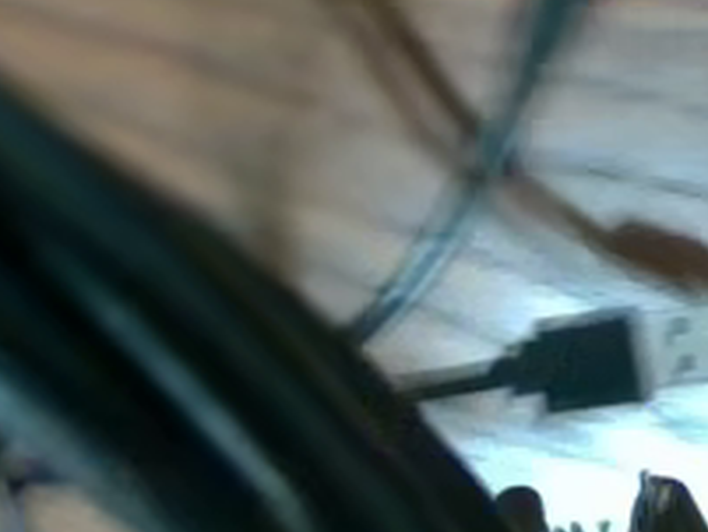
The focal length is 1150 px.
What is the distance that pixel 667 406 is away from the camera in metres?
0.196

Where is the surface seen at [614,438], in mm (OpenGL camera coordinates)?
(47, -31, -204)

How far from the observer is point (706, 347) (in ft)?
0.619

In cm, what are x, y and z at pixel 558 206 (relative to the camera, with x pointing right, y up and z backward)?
(3.5, 1.0, -19.4)

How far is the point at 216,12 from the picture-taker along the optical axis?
218 millimetres

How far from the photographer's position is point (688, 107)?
17.6cm

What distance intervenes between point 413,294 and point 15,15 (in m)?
0.100

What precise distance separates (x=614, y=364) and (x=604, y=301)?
0.039ft

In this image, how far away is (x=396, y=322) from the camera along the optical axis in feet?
0.722

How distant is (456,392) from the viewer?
0.218m

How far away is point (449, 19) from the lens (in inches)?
7.62

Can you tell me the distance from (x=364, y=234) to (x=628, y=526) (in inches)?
2.85

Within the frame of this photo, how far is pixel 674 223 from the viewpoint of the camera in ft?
0.605

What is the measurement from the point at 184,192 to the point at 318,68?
0.042m

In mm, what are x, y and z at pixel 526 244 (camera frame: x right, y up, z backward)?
(31, 4, -200)

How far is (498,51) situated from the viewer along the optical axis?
19.1cm

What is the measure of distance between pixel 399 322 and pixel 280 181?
35mm
